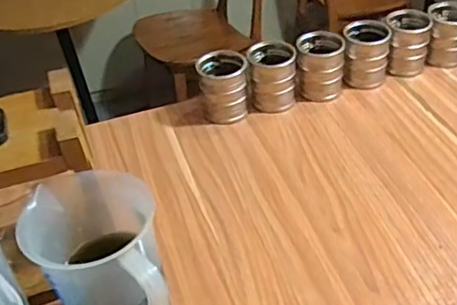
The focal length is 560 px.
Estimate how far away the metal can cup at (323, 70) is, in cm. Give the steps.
Edge pixels: (320, 30), (320, 102)
True size ≈ 11.6 cm
Apparent size = 102 − 30 = 72 px
Depth = focal length × true size ÷ apparent size = 560 × 11.6 ÷ 72 = 90.2 cm
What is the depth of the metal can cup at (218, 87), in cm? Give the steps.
Edge pixels: (222, 50), (221, 124)
True size ≈ 11.5 cm
Apparent size = √((222 − 221)² + (124 − 50)²) = 74 px
Depth = focal length × true size ÷ apparent size = 560 × 11.5 ÷ 74 = 87.0 cm
